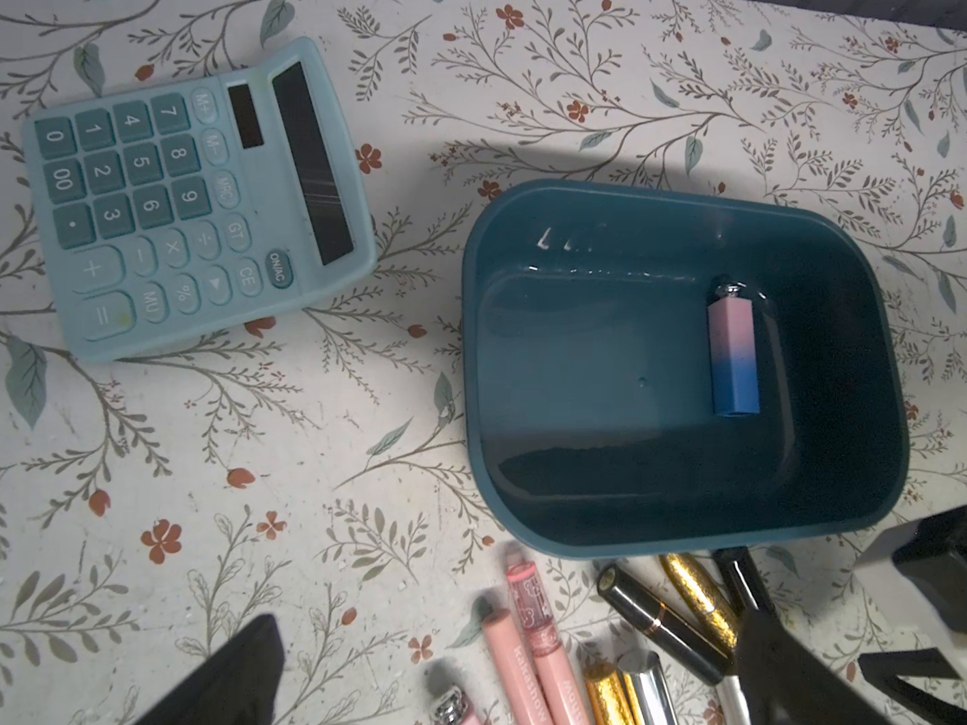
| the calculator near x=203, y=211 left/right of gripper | Left. |
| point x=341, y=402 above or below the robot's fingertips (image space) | Above. |
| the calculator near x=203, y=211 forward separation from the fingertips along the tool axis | 17cm. |
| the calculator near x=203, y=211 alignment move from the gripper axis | 14cm to the left, then 5cm up. |
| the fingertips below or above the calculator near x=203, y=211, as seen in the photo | Below. |
